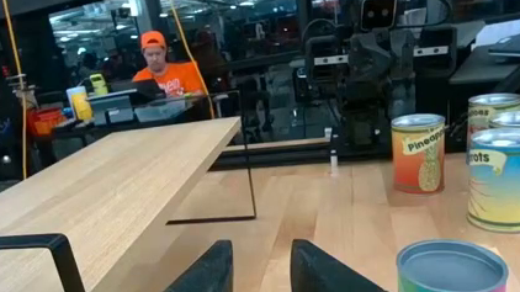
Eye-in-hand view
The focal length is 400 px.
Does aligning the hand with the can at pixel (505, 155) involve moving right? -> yes
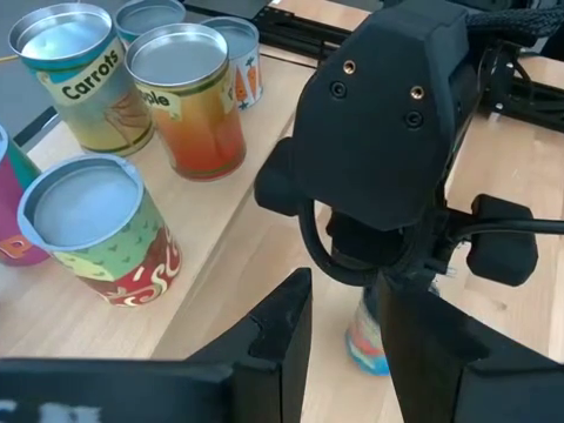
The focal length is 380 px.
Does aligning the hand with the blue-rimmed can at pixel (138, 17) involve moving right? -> no
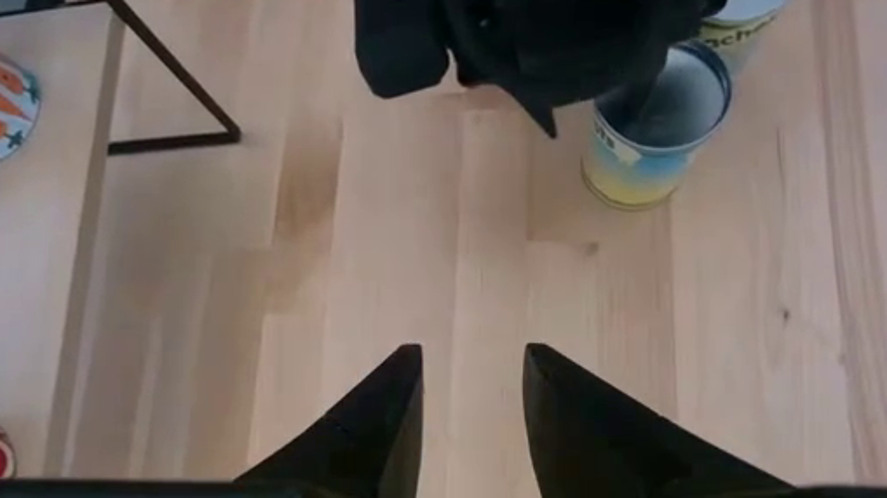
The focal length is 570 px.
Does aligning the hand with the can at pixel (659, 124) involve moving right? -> yes
